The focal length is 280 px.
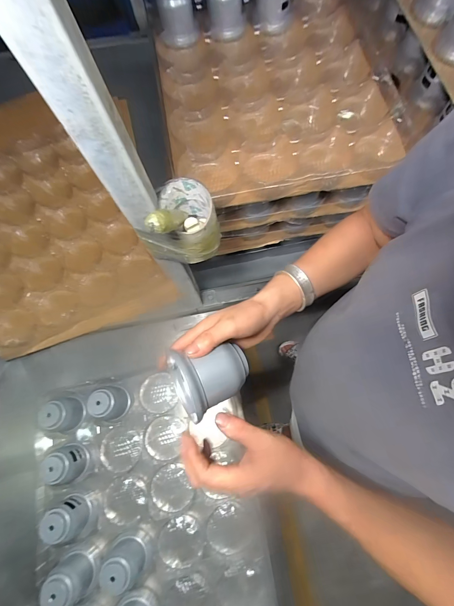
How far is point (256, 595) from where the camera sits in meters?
0.55

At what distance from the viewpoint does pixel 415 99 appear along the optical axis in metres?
0.58

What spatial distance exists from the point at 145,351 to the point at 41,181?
59.2cm

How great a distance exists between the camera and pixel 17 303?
748 mm

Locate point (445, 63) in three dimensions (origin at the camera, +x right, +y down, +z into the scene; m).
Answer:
(0.385, -0.415, 0.487)

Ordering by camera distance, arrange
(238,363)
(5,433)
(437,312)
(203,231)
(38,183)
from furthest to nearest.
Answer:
(38,183)
(5,433)
(203,231)
(238,363)
(437,312)

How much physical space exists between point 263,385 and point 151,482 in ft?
2.77

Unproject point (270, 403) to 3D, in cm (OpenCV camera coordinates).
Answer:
(24.6, 56.1, 147.2)

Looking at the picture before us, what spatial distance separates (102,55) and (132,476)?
1251 mm

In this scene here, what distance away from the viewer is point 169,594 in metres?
0.55

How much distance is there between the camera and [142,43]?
1.10 meters

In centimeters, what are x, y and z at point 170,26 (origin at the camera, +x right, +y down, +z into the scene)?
(-11.8, -59.1, 64.6)

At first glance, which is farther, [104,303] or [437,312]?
[104,303]

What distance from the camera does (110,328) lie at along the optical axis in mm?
753

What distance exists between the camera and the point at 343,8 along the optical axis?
642mm

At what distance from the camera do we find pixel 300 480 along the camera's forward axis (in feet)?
0.94

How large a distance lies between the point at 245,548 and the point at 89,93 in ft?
2.65

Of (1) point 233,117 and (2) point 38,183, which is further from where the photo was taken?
(2) point 38,183

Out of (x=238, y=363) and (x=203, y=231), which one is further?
(x=203, y=231)

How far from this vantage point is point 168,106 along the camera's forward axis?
22.59 inches

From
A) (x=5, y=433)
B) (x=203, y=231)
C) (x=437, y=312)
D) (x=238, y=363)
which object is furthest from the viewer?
(x=5, y=433)

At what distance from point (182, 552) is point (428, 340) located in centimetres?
68.7

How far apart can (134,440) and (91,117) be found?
648mm
